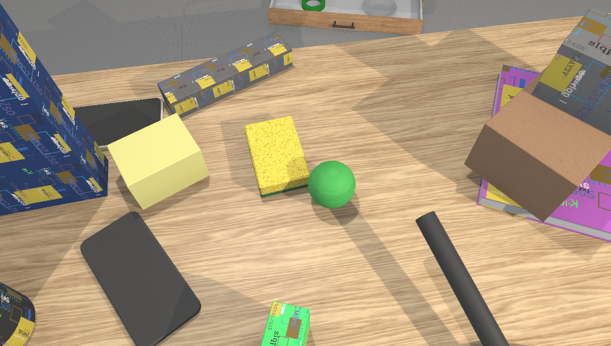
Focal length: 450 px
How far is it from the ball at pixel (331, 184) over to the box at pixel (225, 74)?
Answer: From the ball at pixel (331, 184) to the box at pixel (225, 74) it is 9.3 in.
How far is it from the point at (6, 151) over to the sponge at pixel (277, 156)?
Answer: From the point at (6, 151) to the sponge at pixel (277, 156) it is 11.3 in.
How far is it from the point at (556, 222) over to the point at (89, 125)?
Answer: From the point at (556, 222) to the point at (89, 125) it is 23.9 in.
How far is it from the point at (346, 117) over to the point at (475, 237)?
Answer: From the point at (346, 117) to the point at (475, 237) it is 9.1 in.
